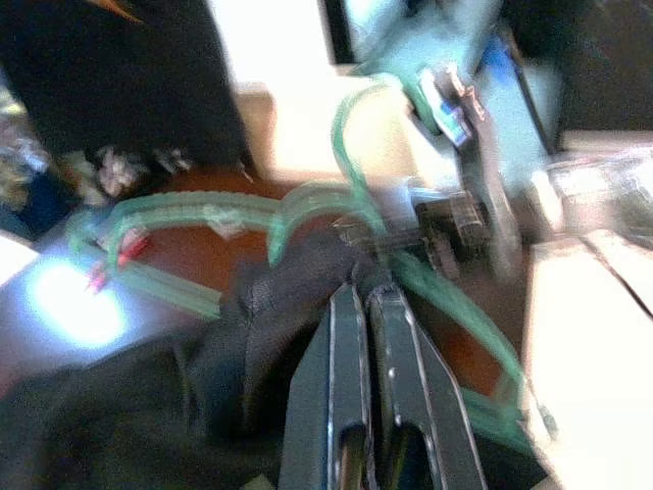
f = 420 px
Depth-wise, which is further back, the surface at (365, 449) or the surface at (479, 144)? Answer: the surface at (479, 144)
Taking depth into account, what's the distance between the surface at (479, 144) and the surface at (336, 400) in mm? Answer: 212 millimeters
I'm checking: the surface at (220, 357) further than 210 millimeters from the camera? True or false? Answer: false
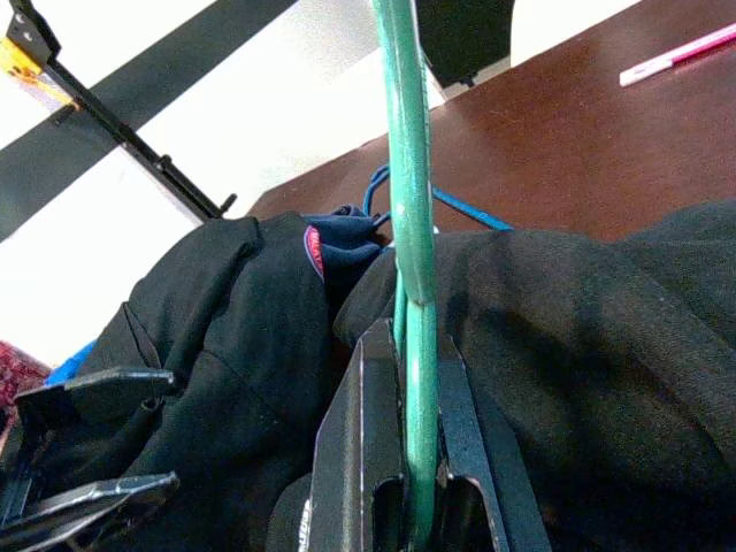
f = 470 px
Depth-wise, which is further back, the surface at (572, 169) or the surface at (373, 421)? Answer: the surface at (572, 169)
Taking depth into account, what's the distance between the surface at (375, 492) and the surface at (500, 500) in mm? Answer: 17 millimeters
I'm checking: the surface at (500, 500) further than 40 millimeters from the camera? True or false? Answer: true
